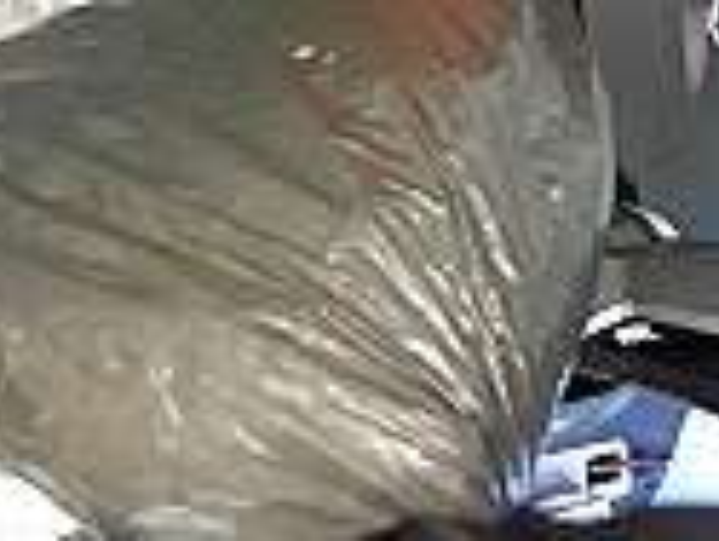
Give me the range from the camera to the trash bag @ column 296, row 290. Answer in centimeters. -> ~12.6cm
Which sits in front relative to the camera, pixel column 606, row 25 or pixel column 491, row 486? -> pixel column 491, row 486
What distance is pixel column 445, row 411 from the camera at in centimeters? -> ~12.2cm
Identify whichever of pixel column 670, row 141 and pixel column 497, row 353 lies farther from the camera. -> pixel column 670, row 141
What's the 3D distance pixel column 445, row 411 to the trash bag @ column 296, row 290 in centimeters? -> ~4.5cm
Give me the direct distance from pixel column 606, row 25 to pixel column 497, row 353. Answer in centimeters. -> ~50.2cm
